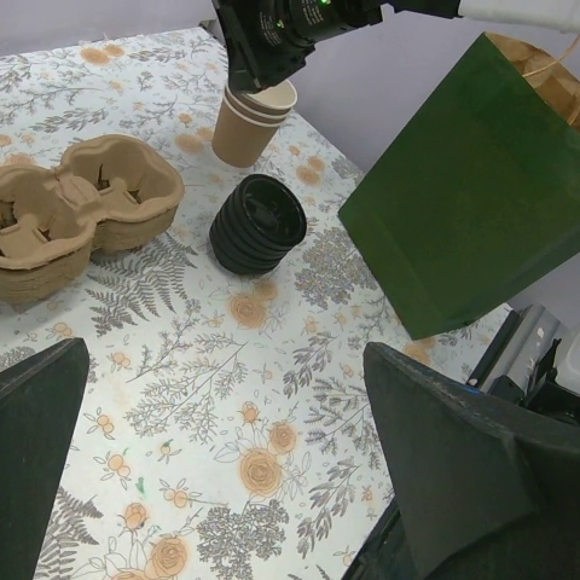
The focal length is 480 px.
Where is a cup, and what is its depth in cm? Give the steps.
Location: (242, 138)
Endpoints: (217, 125), (266, 145)
Apparent span = √((266 − 217)² + (145 − 125)²) = 53 px
Physical span ≈ 6.8 cm
Distance from the camera = focal length × physical span / apparent span = 480 × 6.8 / 53 = 61.6 cm
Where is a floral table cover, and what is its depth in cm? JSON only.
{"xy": [226, 458], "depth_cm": 41.9}
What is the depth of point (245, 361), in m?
0.482
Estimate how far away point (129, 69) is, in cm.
69.5
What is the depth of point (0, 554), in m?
0.095
